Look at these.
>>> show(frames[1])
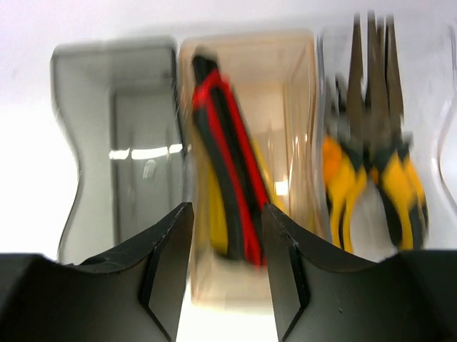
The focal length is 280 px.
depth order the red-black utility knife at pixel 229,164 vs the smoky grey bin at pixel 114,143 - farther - The smoky grey bin.
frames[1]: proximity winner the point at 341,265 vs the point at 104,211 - The point at 341,265.
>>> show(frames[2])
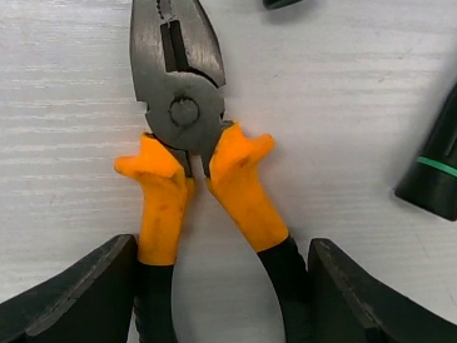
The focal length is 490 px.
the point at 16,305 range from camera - 9.1 centimetres.
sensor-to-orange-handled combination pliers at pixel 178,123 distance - 13.3 centimetres.
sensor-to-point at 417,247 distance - 15.8 centimetres.
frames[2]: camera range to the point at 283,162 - 14.9 centimetres.
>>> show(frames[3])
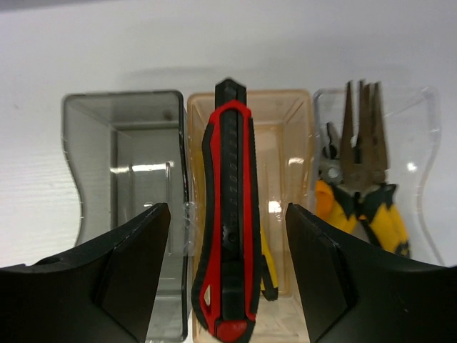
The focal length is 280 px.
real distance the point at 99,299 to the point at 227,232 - 9.4 centimetres.
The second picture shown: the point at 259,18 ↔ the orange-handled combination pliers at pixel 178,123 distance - 3.9 centimetres.
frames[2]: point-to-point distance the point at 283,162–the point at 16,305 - 8.5 centimetres.
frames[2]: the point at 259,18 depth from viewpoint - 14.1 centimetres.
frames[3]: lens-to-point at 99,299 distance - 7.2 centimetres.
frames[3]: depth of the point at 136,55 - 25.5 centimetres.
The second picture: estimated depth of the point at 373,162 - 15.1 centimetres.
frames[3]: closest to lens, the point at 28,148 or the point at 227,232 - The point at 227,232.
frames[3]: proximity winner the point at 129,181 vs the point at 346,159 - The point at 346,159.
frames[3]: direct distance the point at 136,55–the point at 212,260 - 19.6 centimetres.
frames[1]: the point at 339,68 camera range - 22.5 centimetres.
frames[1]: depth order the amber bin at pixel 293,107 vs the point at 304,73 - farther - The amber bin at pixel 293,107.
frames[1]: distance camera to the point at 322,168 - 18.4 centimetres.
